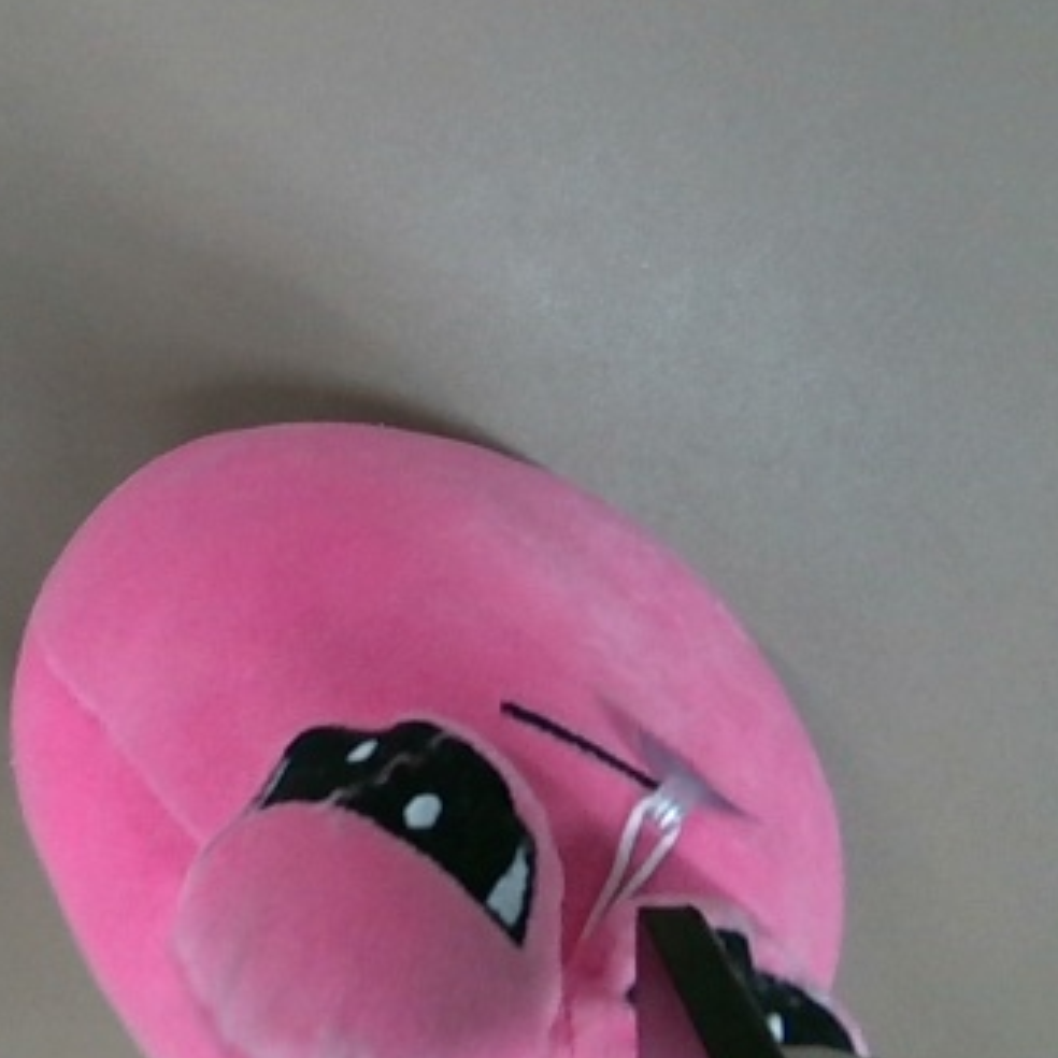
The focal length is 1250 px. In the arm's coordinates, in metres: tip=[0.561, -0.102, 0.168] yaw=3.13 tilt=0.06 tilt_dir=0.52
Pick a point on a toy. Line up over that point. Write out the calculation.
Toy: pixel (298, 895)
Going straight down, the gripper lands at: (289, 848)
Gap right in the image ≈ 0.002 m
Gap up in the image ≈ -0.005 m
Image right, in the arm's axes = (cos(yaw), sin(yaw)) = (cos(3.13), sin(3.13)) = (-1.000, 0.012)
Image up, in the arm's axes = (-sin(yaw), cos(yaw)) = (-0.012, -1.000)
Move = gap right * image right + gap up * image up = 0.002 * (-1.000, 0.012) + (-0.005) * (-0.012, -1.000) = (-0.002, 0.005) m
New position = tip + move = (0.561, -0.102) + (-0.002, 0.005) = (0.559, -0.097) m
Distance to move = sqrt((-0.002)^2 + 0.005^2) = 0.005 m
Already lined up (within 0.02 m)? 0.005 < 0.02, so yes
